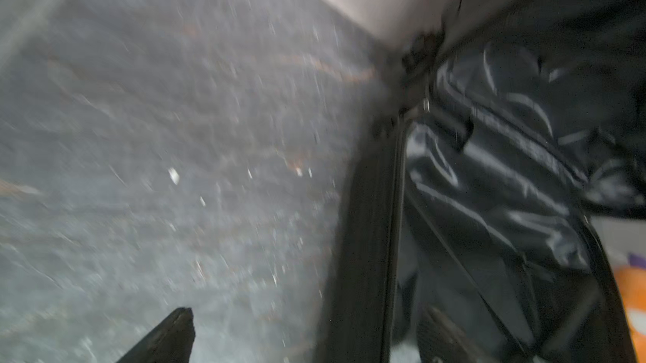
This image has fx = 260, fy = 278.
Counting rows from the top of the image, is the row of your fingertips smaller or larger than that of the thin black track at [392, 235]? The row number is larger for the fingertips.
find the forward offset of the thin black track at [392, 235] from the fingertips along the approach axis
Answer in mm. Something like 116 mm.
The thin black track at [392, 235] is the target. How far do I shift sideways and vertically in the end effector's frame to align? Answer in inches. Shift 3.0 in right and 2.0 in down.
